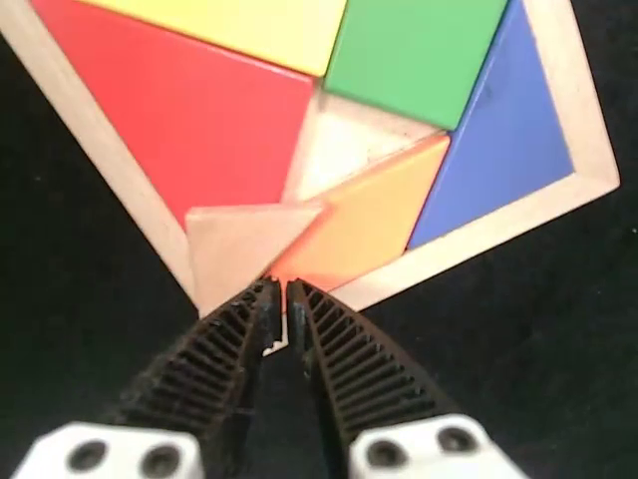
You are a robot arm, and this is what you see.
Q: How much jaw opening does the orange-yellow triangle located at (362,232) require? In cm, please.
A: 2.6 cm.
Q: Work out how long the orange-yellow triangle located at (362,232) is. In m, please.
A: 0.049 m.
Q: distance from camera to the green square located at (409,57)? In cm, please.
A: 11.2 cm.
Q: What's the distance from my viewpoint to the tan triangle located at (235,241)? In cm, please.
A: 12.2 cm.
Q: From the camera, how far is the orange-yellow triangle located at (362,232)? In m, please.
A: 0.124 m.
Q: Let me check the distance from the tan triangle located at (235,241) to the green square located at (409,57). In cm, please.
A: 6.5 cm.
